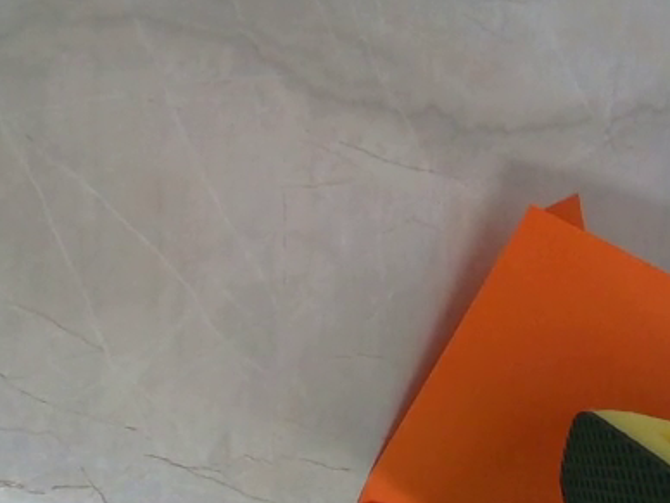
Question: How far should the end effector advance along its axis to be level with the orange sheet at column 577, row 327?
1: 0.187 m
2: 0.410 m
3: 0.085 m
Answer: 3

Question: Estimate how far the orange sheet at column 577, row 327 sits to the left or right of the gripper tips.
1: 0.094 m right
2: 0.094 m left
Answer: 1

